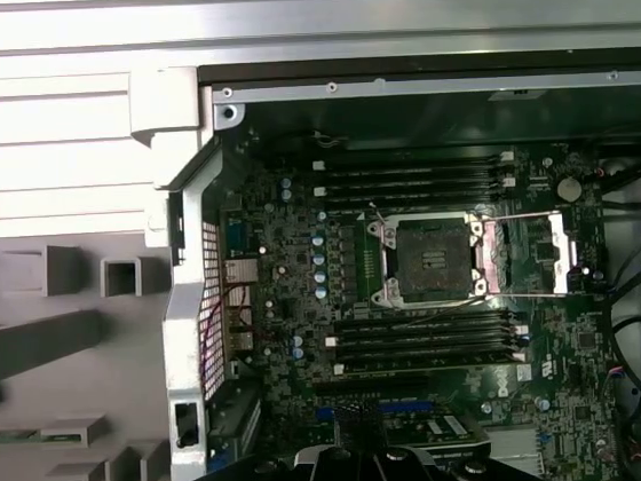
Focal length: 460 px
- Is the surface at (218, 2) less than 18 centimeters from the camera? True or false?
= False.
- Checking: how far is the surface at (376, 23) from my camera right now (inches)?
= 15.4
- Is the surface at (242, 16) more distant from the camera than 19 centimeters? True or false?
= True.
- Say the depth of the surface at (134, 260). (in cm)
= 33.8
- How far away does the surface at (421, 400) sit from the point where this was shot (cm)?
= 35.7
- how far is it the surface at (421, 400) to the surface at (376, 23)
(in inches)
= 12.5
